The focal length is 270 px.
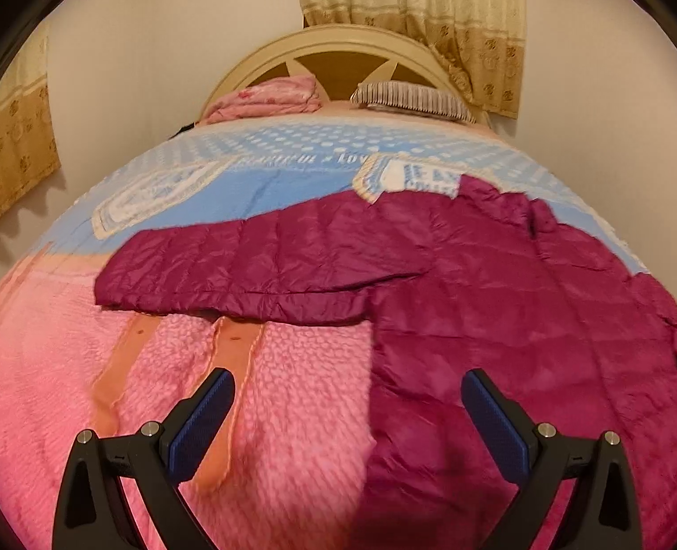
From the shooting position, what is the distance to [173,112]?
136.8 cm

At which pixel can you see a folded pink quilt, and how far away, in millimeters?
(273,98), 1057 millimeters

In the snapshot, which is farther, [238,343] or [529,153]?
[529,153]

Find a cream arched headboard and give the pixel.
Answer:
[264,60]

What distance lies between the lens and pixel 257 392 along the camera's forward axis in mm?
160

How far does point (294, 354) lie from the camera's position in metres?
0.185

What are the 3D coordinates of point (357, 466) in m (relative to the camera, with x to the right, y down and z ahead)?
(0.010, 0.107, 0.125)

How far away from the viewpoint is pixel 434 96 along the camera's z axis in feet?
3.668

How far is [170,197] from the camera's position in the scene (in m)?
0.409

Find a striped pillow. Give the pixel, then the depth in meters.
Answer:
(414, 98), 1.117 meters

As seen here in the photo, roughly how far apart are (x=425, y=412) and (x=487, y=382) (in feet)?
0.218

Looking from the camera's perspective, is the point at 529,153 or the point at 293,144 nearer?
the point at 293,144

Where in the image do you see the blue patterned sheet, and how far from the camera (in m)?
(278,185), 0.418 m

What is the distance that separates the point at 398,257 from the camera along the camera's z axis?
23.2 cm

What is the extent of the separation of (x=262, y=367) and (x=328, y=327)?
59 mm

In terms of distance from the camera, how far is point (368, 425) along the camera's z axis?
0.145 metres

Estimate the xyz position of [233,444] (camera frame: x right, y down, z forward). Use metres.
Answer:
(-0.065, 0.102, 0.133)

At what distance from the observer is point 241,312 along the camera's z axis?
20.5 cm

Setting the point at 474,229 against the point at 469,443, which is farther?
the point at 474,229

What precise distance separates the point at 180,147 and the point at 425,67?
1.370 metres

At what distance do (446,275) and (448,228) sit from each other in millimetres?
80

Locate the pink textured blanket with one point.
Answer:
(299, 407)
